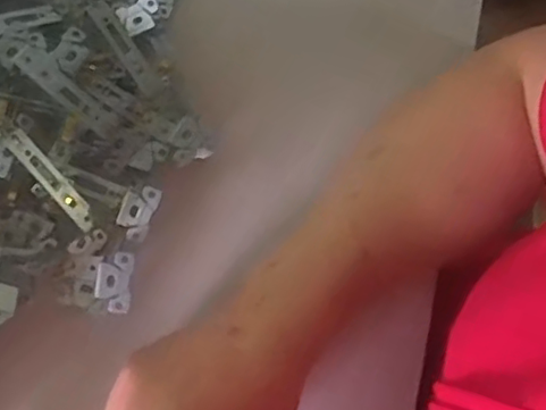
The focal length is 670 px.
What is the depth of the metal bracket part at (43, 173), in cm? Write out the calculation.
Endpoints: (7, 133), (93, 227)
True span ≈ 7.1 cm
Span in the image = √((93 - 7)² + (227 - 133)²) = 127 px
Distance from the camera = focal length · true span / span in the image = 670 · 7.1 / 127 = 37.5 cm
